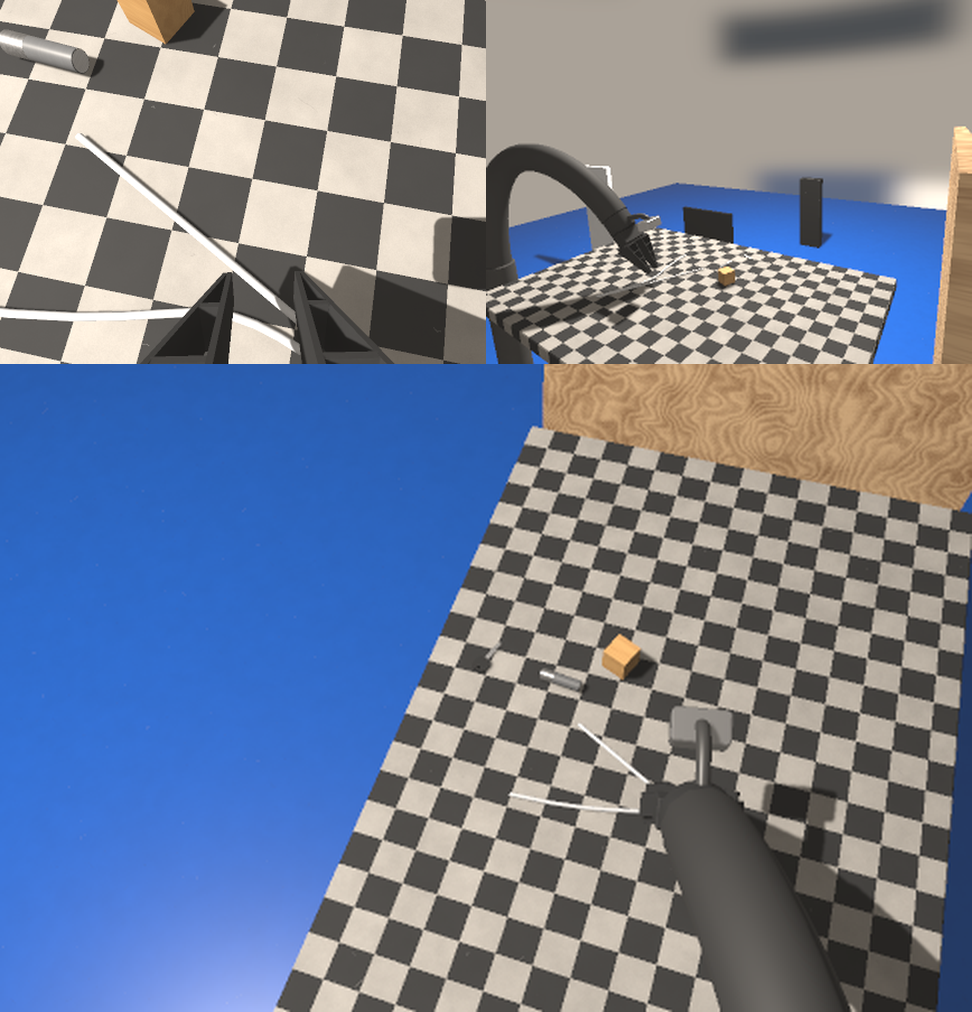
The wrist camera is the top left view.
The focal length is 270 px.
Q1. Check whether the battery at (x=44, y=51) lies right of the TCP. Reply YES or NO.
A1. NO.

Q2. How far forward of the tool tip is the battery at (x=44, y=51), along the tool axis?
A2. About 10.4cm.

